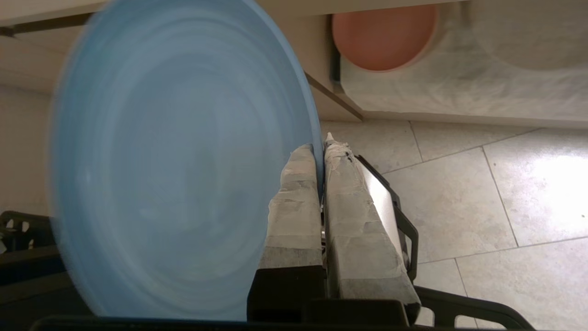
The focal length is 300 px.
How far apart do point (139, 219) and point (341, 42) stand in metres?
0.547

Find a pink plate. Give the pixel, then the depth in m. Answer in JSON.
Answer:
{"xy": [383, 34], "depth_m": 0.602}

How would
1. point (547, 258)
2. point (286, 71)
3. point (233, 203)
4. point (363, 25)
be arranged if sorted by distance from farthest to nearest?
point (547, 258) → point (363, 25) → point (233, 203) → point (286, 71)

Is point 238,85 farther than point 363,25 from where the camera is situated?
No

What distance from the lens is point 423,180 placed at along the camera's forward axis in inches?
40.07

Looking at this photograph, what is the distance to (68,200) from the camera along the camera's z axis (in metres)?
0.193

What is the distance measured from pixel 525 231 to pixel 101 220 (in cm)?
109.6

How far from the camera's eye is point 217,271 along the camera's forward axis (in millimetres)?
184

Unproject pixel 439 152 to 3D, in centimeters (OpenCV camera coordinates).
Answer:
(48.7, -5.2, 100.2)

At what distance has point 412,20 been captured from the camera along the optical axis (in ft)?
1.907

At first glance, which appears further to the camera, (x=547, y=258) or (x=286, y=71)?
(x=547, y=258)

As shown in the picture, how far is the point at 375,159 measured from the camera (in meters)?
1.084

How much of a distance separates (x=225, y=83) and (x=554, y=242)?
3.590ft

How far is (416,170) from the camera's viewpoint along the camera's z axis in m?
1.029

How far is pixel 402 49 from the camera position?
1.923 feet

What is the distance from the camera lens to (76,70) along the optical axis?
0.178 meters

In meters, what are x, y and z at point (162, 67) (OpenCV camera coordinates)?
(-0.082, -0.062, 0.182)

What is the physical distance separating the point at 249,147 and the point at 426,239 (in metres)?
0.993
